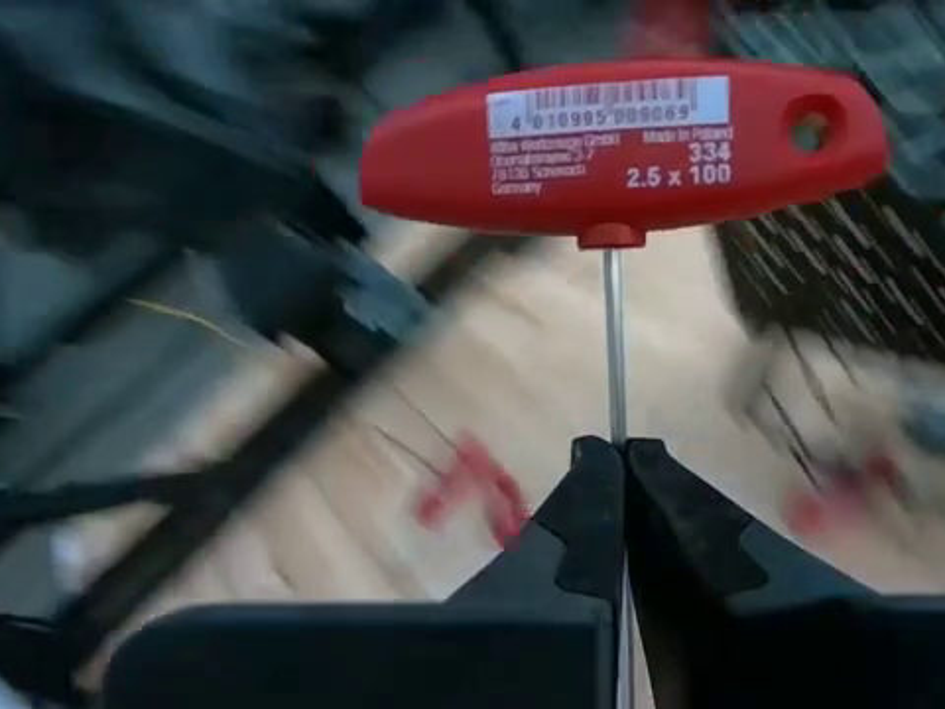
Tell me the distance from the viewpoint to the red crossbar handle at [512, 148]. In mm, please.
The depth is 100 millimetres.
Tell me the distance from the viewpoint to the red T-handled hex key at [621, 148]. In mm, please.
The depth is 98 millimetres.
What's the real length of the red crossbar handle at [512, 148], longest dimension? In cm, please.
8.2 centimetres end to end.
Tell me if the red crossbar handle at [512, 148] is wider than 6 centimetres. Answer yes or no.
No.
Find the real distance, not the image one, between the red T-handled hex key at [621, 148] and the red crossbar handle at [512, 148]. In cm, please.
That's roughly 1.7 centimetres.
